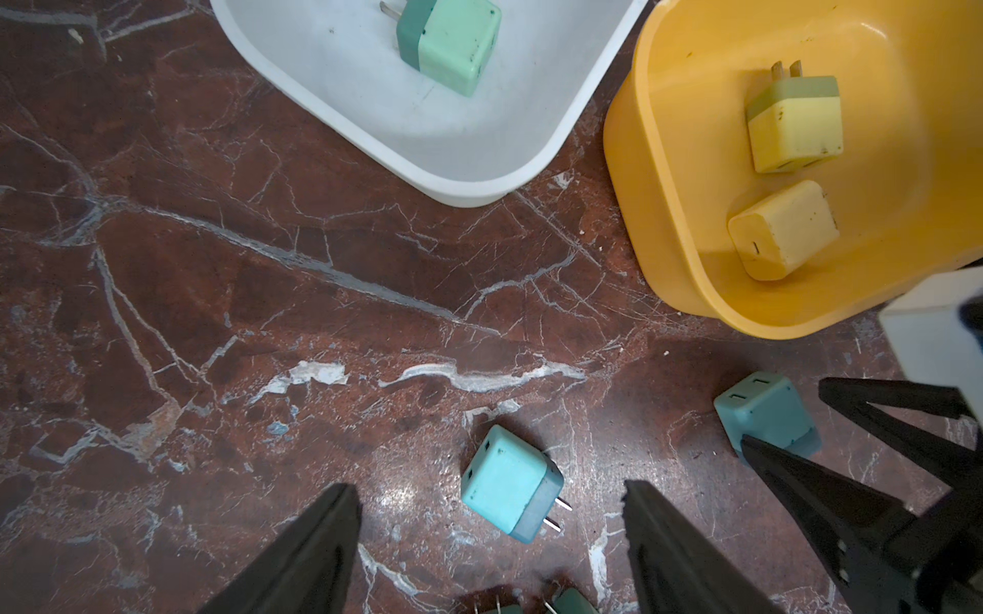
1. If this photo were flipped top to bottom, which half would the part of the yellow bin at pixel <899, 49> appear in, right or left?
right
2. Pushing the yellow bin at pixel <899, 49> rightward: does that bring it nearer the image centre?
no
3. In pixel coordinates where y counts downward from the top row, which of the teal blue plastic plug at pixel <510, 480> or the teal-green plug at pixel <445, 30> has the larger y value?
the teal blue plastic plug
